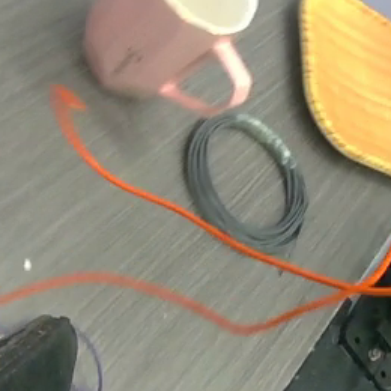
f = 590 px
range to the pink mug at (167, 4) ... 0.35 m.
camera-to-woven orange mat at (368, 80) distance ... 0.63 m.
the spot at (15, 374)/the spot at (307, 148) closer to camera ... The spot at (15, 374).
